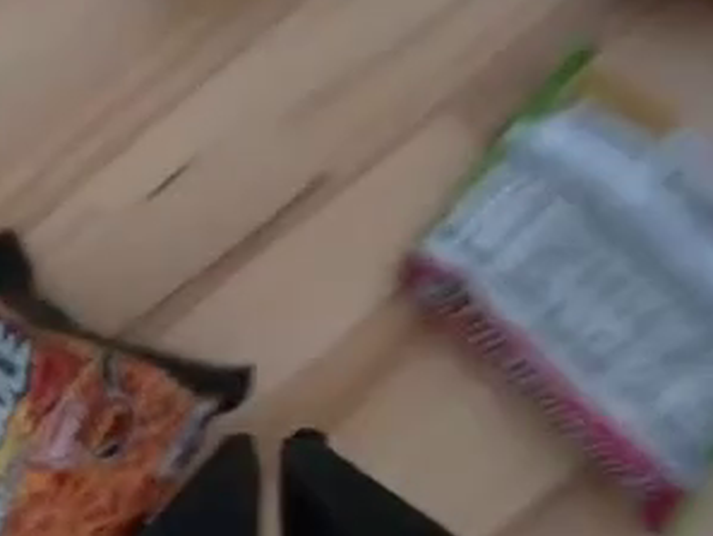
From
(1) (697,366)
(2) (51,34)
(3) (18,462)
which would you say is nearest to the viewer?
(3) (18,462)

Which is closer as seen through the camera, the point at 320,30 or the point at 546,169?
the point at 546,169

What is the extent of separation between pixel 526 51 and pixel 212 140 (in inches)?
4.93

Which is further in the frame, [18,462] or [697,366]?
[697,366]

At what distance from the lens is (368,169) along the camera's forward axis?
0.31m

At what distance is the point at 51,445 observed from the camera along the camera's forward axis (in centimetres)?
25.1

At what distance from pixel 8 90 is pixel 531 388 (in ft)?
0.77

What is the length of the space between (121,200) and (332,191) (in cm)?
8.4

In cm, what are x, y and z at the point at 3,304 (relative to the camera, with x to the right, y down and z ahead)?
(-12.8, 1.2, 26.5)

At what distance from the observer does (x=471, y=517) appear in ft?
0.97

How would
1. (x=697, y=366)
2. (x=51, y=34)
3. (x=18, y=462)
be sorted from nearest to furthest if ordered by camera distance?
(x=18, y=462) → (x=697, y=366) → (x=51, y=34)

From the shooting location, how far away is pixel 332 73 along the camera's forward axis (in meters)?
0.32

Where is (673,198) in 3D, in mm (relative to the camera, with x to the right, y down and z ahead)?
(105, -23, 291)

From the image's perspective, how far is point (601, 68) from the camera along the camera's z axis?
32.4cm

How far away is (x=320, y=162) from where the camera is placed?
0.31 metres

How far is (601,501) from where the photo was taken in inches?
11.80

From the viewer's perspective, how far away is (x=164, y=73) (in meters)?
0.31

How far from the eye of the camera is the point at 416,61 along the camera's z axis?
1.049 ft

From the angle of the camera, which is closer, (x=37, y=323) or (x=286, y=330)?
(x=37, y=323)

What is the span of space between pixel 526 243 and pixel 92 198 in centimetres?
16.5

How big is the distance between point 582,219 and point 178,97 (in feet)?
0.52

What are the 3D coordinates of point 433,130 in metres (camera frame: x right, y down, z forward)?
(0.027, -0.052, 0.316)

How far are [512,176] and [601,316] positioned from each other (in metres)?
0.06
